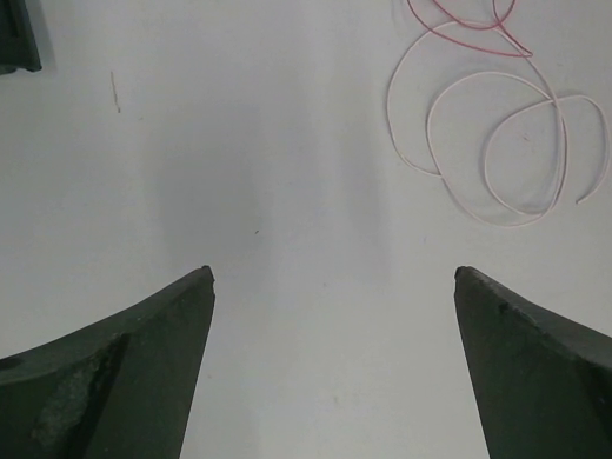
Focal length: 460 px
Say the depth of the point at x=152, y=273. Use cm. roughly 30.4 cm
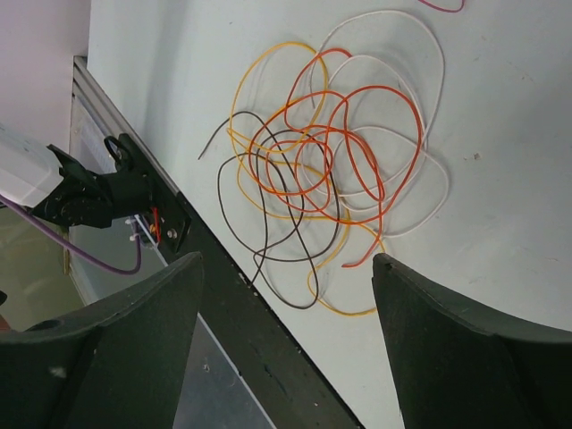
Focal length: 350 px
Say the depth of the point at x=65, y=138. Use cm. roughly 70.2 cm
